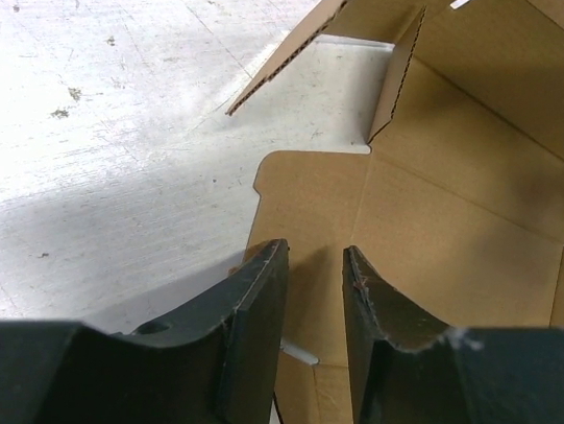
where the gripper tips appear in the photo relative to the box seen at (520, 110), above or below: below
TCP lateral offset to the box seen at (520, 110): 10.2 centimetres to the right
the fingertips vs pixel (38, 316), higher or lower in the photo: higher
